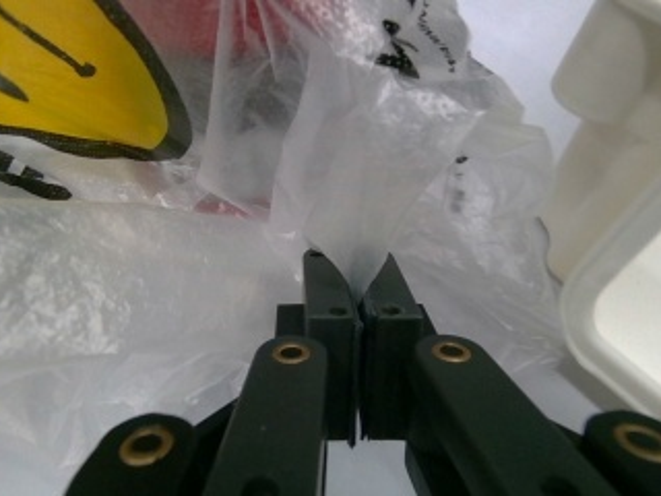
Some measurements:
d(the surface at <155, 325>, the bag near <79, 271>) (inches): 1.1
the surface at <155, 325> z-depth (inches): 4.3
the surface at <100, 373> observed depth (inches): 3.9
